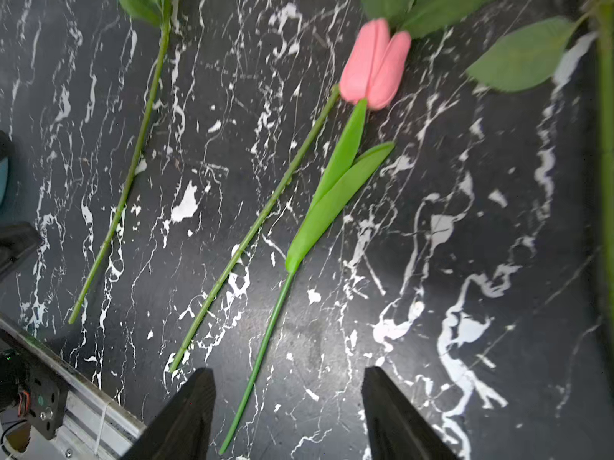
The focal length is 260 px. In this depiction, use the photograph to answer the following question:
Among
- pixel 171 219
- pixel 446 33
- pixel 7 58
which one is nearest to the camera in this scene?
pixel 446 33

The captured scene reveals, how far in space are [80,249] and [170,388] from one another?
19.1 centimetres

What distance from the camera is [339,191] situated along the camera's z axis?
18.7 cm

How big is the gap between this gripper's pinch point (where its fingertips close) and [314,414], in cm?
13.4

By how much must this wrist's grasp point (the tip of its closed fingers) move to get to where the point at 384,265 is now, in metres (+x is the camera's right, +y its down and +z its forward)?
(0.056, -0.028, 0.094)

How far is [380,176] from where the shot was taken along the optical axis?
0.624 ft

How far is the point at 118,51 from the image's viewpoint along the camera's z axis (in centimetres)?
28.0

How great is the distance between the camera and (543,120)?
0.16 meters

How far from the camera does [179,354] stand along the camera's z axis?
238 mm

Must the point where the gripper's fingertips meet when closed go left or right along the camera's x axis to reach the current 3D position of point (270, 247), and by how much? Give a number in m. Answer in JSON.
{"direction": "left", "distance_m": 0.029}

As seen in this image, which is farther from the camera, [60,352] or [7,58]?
[7,58]

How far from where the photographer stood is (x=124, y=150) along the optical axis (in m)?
0.27

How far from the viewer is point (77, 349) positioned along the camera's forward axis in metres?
0.29

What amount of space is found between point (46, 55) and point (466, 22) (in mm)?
483

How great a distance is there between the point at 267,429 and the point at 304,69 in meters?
0.28

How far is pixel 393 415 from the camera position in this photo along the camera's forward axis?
74 millimetres

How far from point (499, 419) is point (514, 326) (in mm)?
55

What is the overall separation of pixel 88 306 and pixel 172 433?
1.031ft

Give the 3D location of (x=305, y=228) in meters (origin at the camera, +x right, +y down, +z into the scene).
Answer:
(-0.002, -0.001, 0.190)

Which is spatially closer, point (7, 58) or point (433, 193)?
point (433, 193)

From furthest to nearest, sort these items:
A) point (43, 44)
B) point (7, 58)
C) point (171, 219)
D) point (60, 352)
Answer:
point (7, 58)
point (43, 44)
point (60, 352)
point (171, 219)

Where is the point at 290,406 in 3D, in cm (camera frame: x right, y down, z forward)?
(-1.4, 13.4, 20.6)

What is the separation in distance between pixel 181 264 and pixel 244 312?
0.08 metres

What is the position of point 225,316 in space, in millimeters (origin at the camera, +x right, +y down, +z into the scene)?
(-74, 73, 227)

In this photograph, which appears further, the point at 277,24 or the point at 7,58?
the point at 7,58

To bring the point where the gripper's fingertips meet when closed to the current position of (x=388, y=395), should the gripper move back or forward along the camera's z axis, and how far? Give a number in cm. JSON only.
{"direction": "back", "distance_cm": 1.7}

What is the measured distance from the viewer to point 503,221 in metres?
0.17
